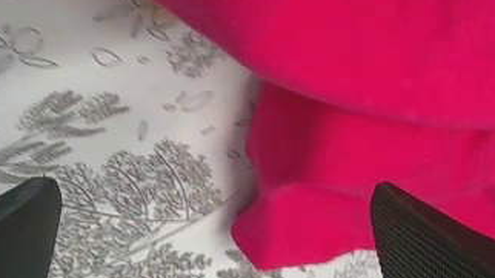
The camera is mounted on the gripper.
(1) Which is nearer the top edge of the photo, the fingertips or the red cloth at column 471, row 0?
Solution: the red cloth at column 471, row 0
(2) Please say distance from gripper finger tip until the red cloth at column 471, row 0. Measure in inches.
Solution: about 3.8 inches
